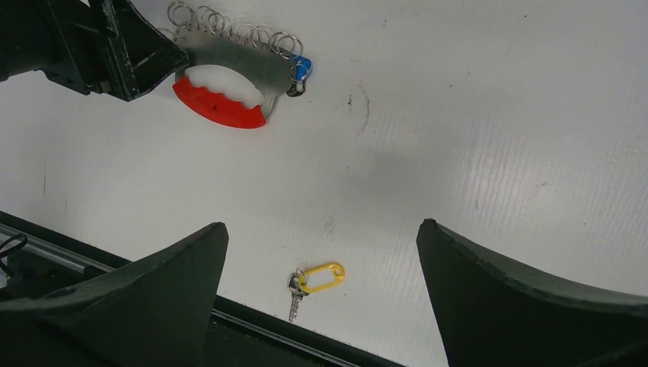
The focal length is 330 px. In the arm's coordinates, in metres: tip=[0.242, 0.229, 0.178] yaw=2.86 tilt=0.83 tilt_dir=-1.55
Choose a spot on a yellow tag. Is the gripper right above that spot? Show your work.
Yellow tag: at (334, 267)
Where the gripper would land: (378, 188)
Error right in the picture ≈ -0.043 m
Error up in the picture ≈ -0.079 m
Picture right, in the arm's axes = (cos(yaw), sin(yaw)) = (cos(2.86), sin(2.86)) = (-0.961, 0.278)
Picture up, in the arm's axes = (-sin(yaw), cos(yaw)) = (-0.278, -0.961)
Move = error right × picture right + error up × picture up = -0.043 × (-0.961, 0.278) + (-0.079) × (-0.278, -0.961) = (0.063, 0.064) m
Goal = tip + move = (0.242, 0.229) + (0.063, 0.064) = (0.305, 0.293) m
Distance to move = √(0.063² + 0.064²) = 0.090 m
Lined up (within 0.02 m)? 0.090 ≥ 0.02, so no
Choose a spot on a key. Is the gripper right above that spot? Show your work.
Key: at (293, 283)
Where the gripper would land: (378, 188)
Error right in the picture ≈ -0.086 m
Error up in the picture ≈ -0.099 m
Picture right, in the arm's axes = (cos(yaw), sin(yaw)) = (cos(2.86), sin(2.86)) = (-0.961, 0.278)
Picture up, in the arm's axes = (-sin(yaw), cos(yaw)) = (-0.278, -0.961)
Move = error right × picture right + error up × picture up = -0.086 × (-0.961, 0.278) + (-0.099) × (-0.278, -0.961) = (0.110, 0.071) m
Goal = tip + move = (0.242, 0.229) + (0.110, 0.071) = (0.352, 0.300) m
Distance to move = √(0.110² + 0.071²) = 0.131 m
Lined up (within 0.02 m)? 0.131 ≥ 0.02, so no
